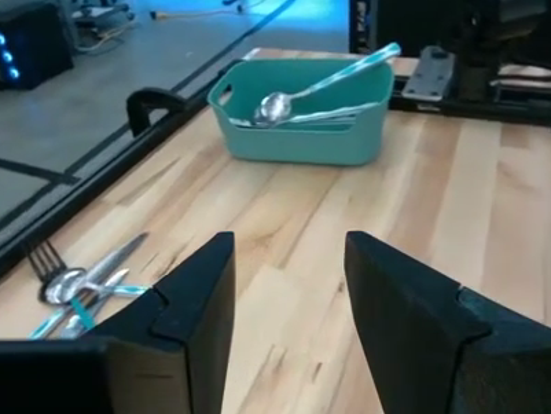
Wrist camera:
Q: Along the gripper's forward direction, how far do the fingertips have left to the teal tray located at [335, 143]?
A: Still 36.6 centimeters.
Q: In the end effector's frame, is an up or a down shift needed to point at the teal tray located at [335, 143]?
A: Move the gripper down.
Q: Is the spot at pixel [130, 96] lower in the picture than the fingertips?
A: No.
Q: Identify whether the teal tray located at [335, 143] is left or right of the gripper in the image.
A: Looks like right.
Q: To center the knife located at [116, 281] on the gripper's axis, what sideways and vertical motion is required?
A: You'd move 13.1 centimeters left and 17.0 centimeters down.
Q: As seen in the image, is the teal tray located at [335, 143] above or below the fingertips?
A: The teal tray located at [335, 143] appears above the fingertips in the image.
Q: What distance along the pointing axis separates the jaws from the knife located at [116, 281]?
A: 24.5 centimeters in the pointing direction.
